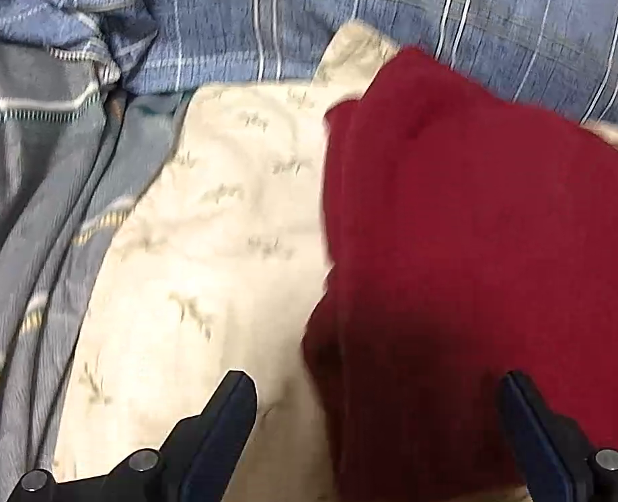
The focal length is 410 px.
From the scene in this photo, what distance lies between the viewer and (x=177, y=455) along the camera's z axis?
0.078 m

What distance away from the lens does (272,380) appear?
15.6cm

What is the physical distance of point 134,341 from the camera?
16.5cm

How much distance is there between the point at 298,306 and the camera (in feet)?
0.574

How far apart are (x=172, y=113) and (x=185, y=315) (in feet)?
0.615

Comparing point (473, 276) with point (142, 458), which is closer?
point (142, 458)

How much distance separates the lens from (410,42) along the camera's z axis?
0.282m

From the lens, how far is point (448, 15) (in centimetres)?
26.7

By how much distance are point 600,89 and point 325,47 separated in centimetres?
23.8

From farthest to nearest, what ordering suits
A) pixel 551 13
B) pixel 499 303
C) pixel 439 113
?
pixel 551 13
pixel 439 113
pixel 499 303

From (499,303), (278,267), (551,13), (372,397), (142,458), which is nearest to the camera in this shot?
(142,458)

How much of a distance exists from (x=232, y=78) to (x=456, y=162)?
0.684 ft

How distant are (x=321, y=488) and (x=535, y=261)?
135 mm

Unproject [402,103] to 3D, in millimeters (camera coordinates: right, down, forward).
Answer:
(47, -78, 205)

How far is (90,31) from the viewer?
26.0 centimetres

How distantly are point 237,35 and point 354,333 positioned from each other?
10.53 inches

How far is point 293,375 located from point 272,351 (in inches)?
0.53

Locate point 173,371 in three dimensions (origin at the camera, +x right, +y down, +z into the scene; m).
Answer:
(-0.056, 0.047, 0.157)

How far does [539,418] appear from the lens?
7.9cm

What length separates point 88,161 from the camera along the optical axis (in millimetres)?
246

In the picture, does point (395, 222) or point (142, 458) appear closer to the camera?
point (142, 458)

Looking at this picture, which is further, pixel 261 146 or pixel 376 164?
pixel 261 146

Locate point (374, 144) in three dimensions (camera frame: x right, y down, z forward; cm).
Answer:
(3.0, -5.1, 19.1)
